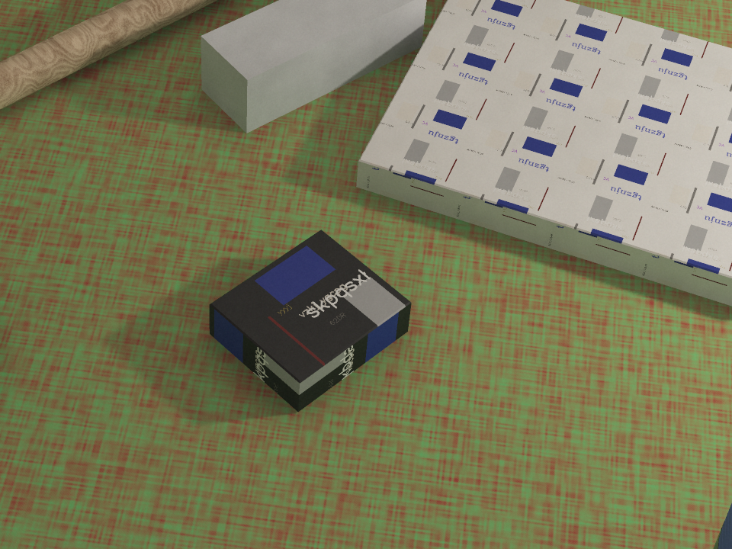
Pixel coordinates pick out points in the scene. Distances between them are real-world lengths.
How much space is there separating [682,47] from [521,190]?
16.8cm

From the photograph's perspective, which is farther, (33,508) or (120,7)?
(120,7)

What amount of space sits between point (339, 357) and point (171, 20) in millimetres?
292

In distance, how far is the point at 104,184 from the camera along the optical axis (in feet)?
3.221

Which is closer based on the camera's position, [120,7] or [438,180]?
[438,180]

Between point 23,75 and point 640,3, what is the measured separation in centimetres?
40.2

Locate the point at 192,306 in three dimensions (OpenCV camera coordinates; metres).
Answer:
(-0.094, 0.017, 0.926)

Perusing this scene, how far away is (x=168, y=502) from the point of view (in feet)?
2.767

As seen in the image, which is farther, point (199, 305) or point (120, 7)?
point (120, 7)

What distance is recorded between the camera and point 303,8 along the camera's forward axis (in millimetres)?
1029

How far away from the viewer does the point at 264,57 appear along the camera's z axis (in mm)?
998

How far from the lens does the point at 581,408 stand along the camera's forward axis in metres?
0.897

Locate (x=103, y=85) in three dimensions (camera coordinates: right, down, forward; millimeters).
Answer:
(-159, -115, 1036)

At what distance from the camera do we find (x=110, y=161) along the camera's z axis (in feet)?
3.262

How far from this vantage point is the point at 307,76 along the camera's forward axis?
1.020 meters

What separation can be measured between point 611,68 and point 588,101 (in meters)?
0.035

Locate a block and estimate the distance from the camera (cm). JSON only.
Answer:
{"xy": [303, 52], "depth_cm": 100.2}

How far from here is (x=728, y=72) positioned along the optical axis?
1.044 metres
